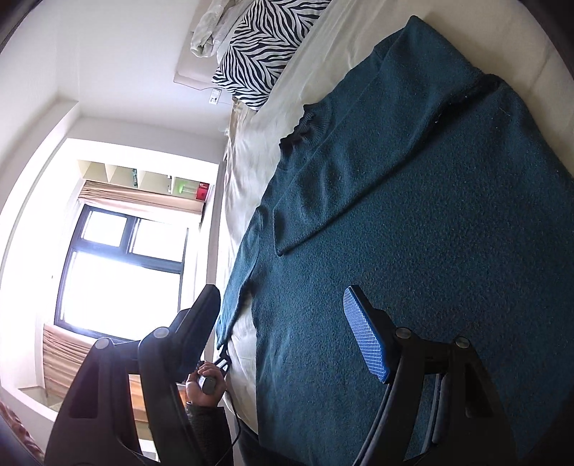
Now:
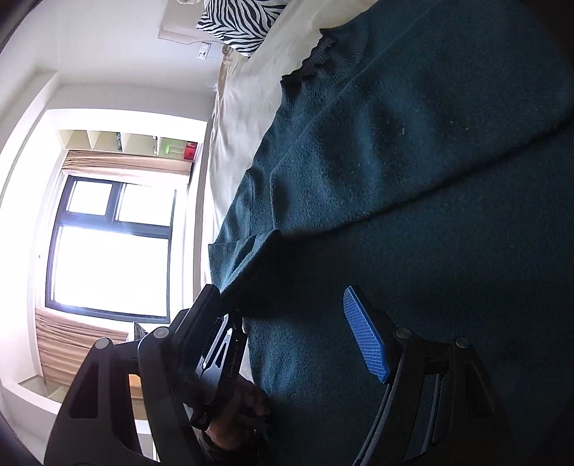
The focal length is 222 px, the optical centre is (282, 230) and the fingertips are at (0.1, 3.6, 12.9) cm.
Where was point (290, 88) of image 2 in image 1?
[286, 149]
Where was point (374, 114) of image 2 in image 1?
[328, 170]
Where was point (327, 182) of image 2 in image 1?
[303, 211]
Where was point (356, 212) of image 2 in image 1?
[317, 224]
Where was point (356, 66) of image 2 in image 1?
[324, 135]
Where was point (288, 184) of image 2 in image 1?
[284, 215]
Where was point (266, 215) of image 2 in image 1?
[270, 239]
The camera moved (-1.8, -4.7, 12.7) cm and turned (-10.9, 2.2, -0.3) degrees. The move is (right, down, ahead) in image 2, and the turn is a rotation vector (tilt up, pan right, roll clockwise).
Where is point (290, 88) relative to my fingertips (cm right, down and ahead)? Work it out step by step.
Match in image 1: (286, 149)
Lens distortion: too large to triangulate
Depth ≈ 25.3 cm
Right of the camera ≈ 1.1 cm
Down from the camera ≈ -19.0 cm
From the fingertips = (right, down, depth) - fingertips = (1.1, -19.0, 25.3) - (0.1, 3.6, 12.9) = (1.0, -22.6, 12.4) cm
Would the fingertips close on that exact spot? no
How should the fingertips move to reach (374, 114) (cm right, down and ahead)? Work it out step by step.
Match in image 1: (328, 170)
Lens distortion: too large to triangulate
Depth ≈ 14.3 cm
Right of the camera ≈ 7.1 cm
Down from the camera ≈ -8.9 cm
From the fingertips = (right, down, depth) - fingertips = (7.1, -8.9, 14.3) - (0.1, 3.6, 12.9) = (7.0, -12.5, 1.4) cm
Would the fingertips close on that exact spot? no
